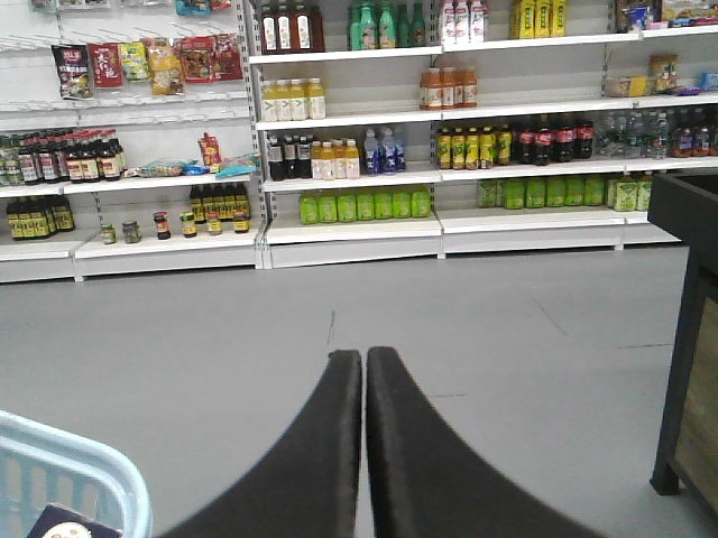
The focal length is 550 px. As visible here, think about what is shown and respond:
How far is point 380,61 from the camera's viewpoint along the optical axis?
9.338 ft

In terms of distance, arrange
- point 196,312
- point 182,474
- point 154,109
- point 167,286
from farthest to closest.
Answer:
point 154,109, point 167,286, point 196,312, point 182,474

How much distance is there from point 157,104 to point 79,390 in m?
1.603

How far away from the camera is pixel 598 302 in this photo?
89.42 inches

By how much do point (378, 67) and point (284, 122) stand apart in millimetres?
607

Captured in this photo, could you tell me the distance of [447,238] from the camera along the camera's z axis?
2775 millimetres

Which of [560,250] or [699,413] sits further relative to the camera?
[560,250]

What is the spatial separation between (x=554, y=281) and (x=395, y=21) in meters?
1.420

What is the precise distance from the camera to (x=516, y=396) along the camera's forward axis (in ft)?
5.605

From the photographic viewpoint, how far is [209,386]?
1859mm

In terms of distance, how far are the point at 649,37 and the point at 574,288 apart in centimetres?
125.6

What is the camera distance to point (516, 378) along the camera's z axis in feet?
5.898

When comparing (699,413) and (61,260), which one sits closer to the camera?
(699,413)

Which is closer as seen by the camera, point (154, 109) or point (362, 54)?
point (362, 54)

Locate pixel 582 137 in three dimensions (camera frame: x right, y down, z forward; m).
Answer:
(1.140, -0.581, 2.812)

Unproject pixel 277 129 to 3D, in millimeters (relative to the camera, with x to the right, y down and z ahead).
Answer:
(-405, -631, 2850)

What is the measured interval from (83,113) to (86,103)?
0.213 ft

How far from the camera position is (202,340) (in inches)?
85.05

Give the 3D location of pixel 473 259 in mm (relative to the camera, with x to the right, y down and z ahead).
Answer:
(589, 37, 2789)

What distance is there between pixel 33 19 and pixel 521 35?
2384 millimetres

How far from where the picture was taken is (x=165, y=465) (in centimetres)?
151.4

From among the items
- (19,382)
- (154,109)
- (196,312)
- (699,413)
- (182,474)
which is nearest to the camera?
(699,413)

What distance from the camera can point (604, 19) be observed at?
9.102ft
